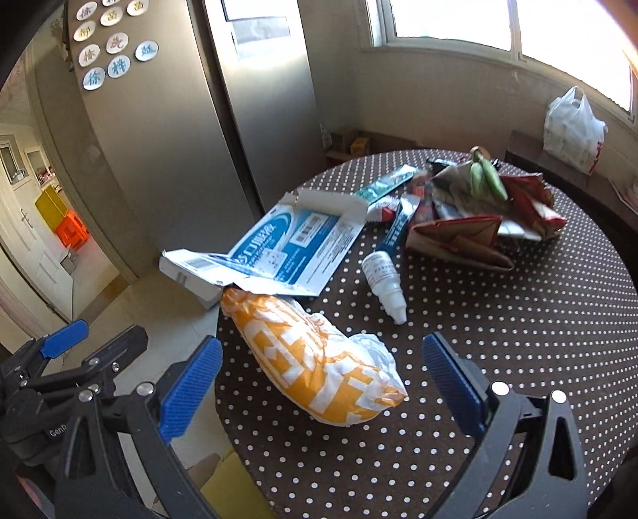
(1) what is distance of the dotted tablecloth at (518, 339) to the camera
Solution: 14.4 cm
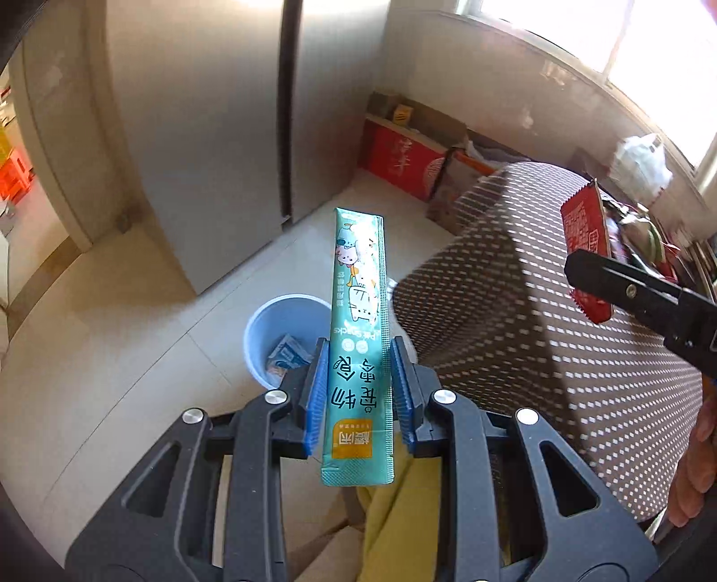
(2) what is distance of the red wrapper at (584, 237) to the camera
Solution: 10.0 cm
